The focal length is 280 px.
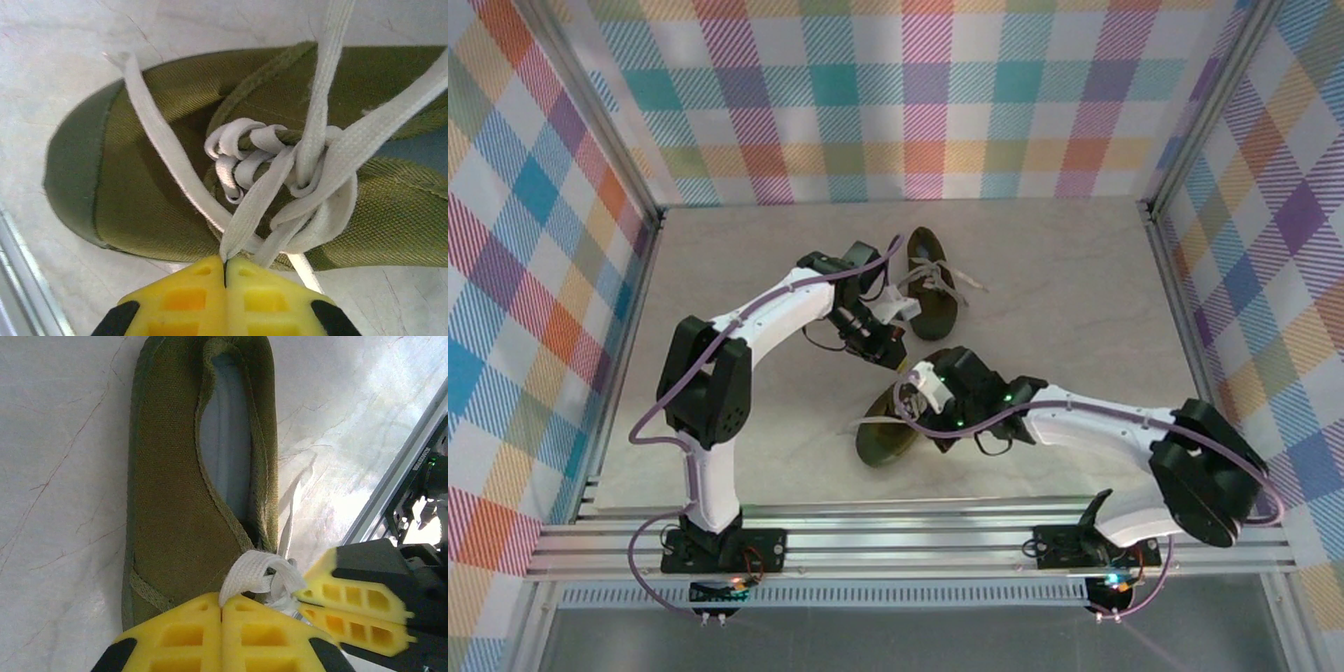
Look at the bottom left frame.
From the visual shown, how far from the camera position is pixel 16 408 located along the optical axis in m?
0.12

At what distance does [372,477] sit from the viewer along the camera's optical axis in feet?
1.05

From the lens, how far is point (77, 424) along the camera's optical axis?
0.14 metres

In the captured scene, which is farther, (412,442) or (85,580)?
(412,442)

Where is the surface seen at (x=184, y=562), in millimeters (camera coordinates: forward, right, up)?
(139, -18, -29)

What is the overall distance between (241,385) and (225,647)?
162 millimetres

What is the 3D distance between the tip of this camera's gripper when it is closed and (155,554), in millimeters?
55

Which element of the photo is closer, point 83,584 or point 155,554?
point 155,554

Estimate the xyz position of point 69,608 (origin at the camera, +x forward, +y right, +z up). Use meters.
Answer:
(0.157, -0.087, -0.060)

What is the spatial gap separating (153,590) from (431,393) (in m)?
0.43

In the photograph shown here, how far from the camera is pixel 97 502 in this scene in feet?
0.50

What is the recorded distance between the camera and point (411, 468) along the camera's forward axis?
378mm

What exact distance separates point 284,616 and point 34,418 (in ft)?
0.46

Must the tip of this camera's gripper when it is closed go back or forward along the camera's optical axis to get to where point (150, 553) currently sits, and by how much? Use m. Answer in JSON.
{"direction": "forward", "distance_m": 0.043}

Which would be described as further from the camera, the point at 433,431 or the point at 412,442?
the point at 433,431

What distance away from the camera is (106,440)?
149mm

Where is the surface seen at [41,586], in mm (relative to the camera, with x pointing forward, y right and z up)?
(146, -96, -44)

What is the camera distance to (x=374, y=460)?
12.37 inches

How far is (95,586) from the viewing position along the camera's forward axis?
0.16 m

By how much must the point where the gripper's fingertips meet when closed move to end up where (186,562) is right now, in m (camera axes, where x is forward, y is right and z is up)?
(0.047, -0.018, 0.006)

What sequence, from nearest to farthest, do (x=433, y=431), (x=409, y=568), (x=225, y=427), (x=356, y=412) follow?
1. (x=409, y=568)
2. (x=225, y=427)
3. (x=356, y=412)
4. (x=433, y=431)

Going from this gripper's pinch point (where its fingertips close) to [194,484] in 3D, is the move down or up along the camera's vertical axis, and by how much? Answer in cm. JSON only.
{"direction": "up", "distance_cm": 4.5}

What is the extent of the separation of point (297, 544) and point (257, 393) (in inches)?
5.92

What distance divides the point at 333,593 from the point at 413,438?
316 millimetres

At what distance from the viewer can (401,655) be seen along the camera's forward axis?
0.439 ft

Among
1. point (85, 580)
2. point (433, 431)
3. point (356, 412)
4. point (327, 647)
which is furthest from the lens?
point (433, 431)

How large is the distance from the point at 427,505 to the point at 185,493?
0.44 metres
